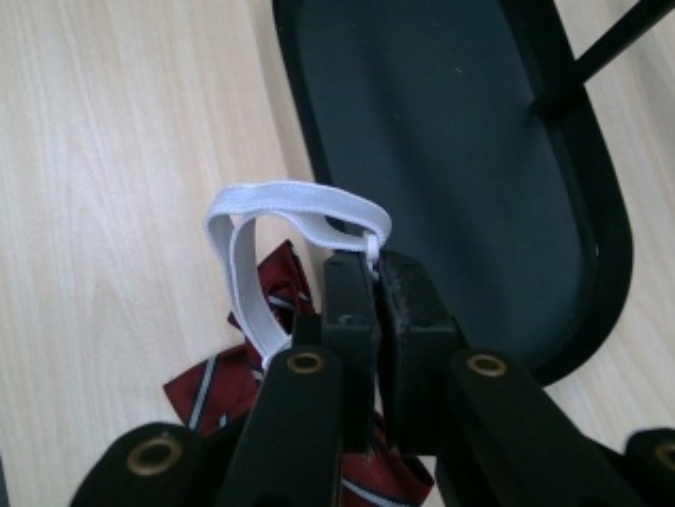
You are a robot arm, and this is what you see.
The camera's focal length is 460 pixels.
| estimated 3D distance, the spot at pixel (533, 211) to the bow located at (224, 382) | 20.2 centimeters |
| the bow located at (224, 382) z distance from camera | 24.8 centimeters |
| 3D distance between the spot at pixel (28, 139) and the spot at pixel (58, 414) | 15.7 centimeters |
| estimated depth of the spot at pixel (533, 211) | 27.6 centimeters |
